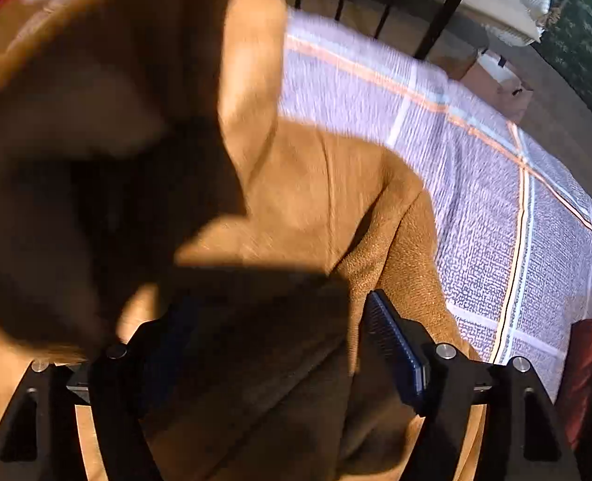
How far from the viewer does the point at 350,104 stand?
23.3cm

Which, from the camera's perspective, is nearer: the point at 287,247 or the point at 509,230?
the point at 287,247

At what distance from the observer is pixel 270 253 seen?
0.153m

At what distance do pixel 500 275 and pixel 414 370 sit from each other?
0.211 m

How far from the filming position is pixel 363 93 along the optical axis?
0.781 feet

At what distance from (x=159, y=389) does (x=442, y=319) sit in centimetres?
15.1

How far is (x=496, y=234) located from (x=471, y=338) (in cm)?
9.6

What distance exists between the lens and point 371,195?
17.7cm

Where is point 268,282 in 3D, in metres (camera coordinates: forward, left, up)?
(0.149, 0.014, -0.022)

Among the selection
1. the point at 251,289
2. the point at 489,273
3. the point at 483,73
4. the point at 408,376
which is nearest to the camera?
the point at 408,376

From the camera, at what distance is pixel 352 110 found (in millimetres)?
232

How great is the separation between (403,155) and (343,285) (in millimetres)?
137

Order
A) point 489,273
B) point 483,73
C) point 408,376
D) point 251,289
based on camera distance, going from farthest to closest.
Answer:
point 483,73 > point 489,273 > point 251,289 > point 408,376

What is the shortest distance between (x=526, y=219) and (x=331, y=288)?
0.235 metres

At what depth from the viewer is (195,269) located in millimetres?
138

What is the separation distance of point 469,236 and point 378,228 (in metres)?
0.115

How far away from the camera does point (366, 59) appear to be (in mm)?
252

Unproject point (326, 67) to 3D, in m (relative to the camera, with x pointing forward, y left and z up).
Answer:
(0.241, -0.032, 0.166)

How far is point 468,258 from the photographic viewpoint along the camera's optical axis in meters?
0.213

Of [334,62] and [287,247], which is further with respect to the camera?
[334,62]

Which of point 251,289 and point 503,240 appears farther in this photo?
point 503,240

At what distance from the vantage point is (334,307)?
14.6 centimetres

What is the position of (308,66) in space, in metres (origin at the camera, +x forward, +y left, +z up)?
(0.238, -0.014, 0.164)
